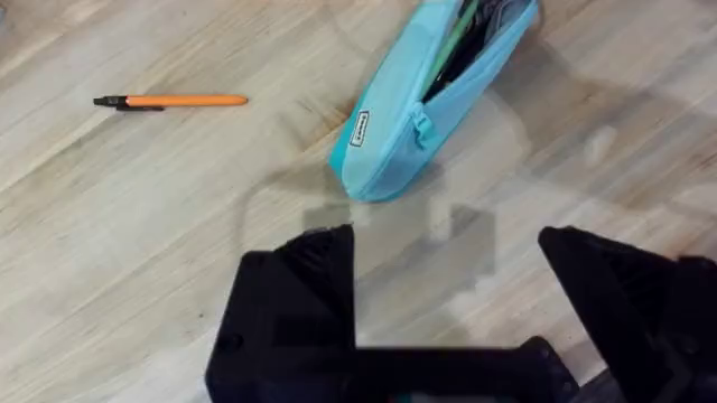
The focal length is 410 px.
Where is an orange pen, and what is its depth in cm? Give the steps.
Location: (174, 101)
Edge pixels: (94, 103), (247, 102)
Span in the image = sqrt((247 - 94)^2 + (103 - 102)^2) = 153 px
Real span: about 14.8 cm
Depth = focal length * real span / span in the image = 410 * 14.8 / 153 = 39.7 cm
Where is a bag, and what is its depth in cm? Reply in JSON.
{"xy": [431, 95], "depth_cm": 33.6}
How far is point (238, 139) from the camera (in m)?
0.40
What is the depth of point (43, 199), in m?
0.40
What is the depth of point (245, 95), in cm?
40.4
